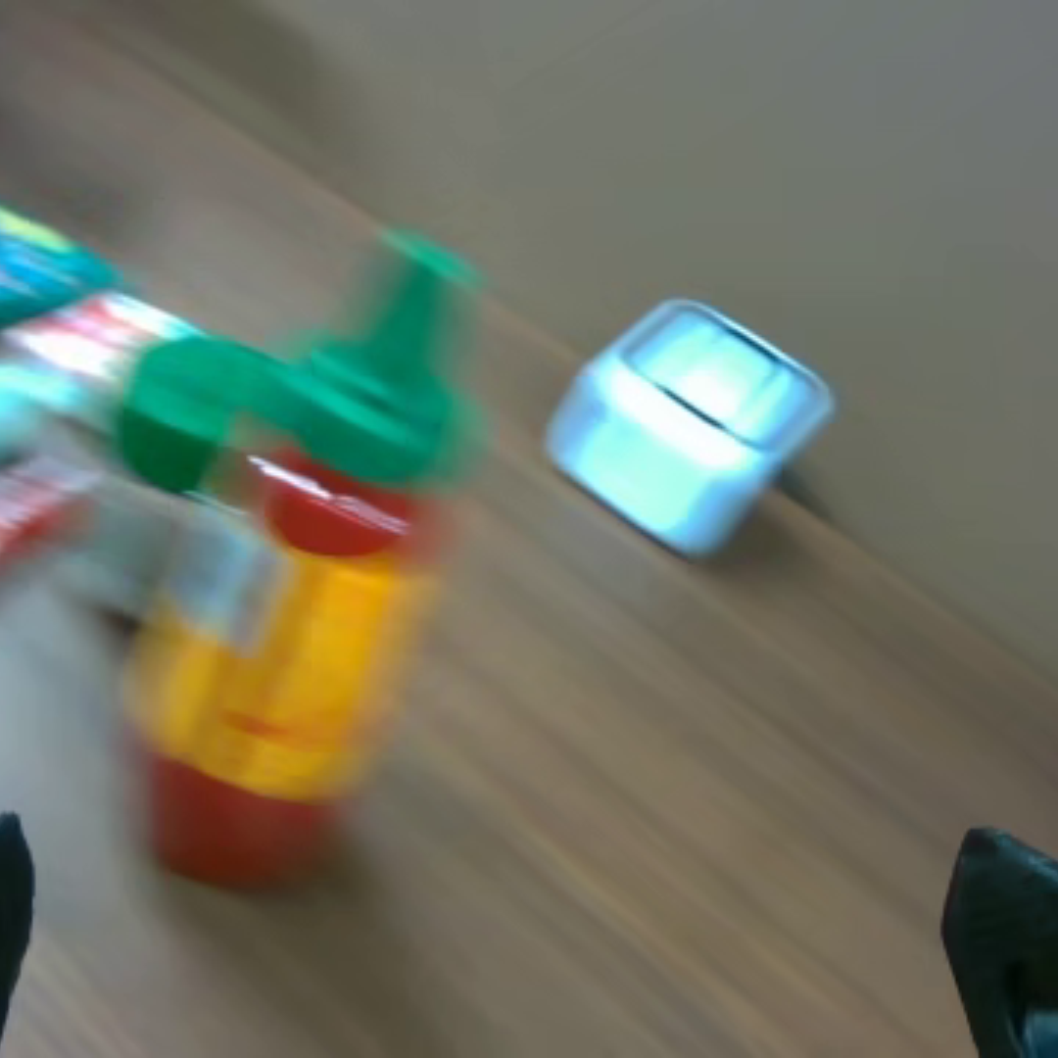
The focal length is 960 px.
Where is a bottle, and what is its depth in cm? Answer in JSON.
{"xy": [295, 592], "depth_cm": 20.8}
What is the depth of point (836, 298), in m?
0.58
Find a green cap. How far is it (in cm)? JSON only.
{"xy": [371, 409], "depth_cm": 19.6}
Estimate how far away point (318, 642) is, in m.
0.21
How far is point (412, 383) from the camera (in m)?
0.20
